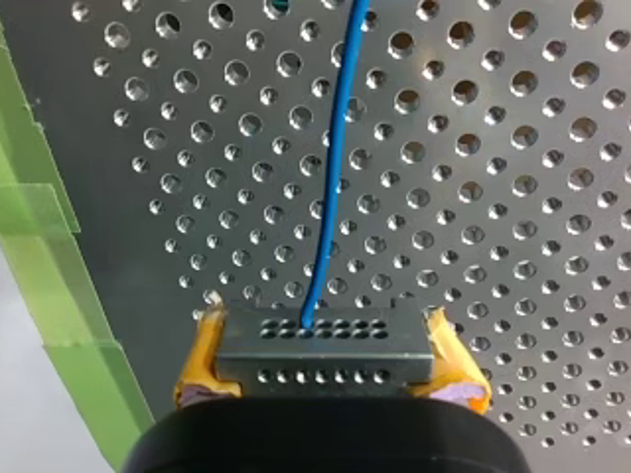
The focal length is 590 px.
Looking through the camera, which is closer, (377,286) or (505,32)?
(505,32)

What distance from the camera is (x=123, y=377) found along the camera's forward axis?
0.316m

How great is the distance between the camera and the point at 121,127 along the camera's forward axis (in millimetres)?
237

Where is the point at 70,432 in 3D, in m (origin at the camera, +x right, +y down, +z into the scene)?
(-0.147, 0.117, 0.353)

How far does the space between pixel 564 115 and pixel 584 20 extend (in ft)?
0.106

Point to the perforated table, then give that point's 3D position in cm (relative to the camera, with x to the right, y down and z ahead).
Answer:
(531,198), at (8.4, -1.5, 23.4)

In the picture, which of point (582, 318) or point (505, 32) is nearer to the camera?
point (505, 32)

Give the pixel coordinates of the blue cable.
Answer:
[336,168]

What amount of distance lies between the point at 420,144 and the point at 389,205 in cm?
2.9

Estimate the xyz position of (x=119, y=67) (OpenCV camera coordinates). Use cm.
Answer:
(-7.3, -6.3, 22.4)

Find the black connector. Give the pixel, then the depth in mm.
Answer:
(326, 345), 112 mm

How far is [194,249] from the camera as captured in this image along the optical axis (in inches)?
10.45

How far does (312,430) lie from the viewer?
0.077m

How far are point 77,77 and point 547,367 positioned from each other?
239mm

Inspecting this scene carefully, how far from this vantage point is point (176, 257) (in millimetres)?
269

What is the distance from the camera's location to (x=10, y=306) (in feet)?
0.983

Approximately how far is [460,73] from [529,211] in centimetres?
6.4

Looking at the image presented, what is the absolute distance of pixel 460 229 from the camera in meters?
0.245

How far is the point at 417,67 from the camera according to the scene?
212mm

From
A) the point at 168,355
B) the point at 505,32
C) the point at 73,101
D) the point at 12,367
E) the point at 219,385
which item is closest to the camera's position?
the point at 219,385
